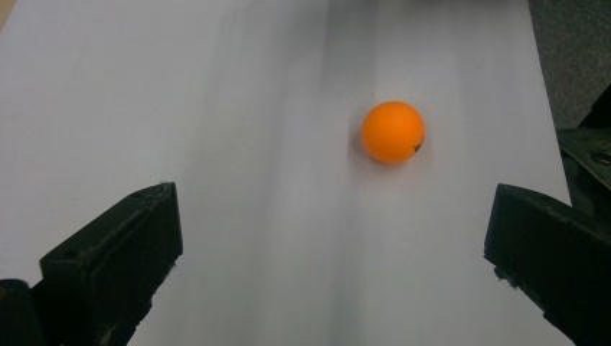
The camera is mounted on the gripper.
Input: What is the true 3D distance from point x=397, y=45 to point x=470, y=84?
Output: 64 mm
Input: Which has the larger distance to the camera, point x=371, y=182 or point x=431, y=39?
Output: point x=431, y=39
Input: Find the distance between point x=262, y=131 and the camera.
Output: 238 mm
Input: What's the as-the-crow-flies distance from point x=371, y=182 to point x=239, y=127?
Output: 108 mm
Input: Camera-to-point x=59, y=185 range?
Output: 246 mm
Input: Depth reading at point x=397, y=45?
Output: 250 mm
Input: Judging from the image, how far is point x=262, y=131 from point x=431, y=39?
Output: 153 mm
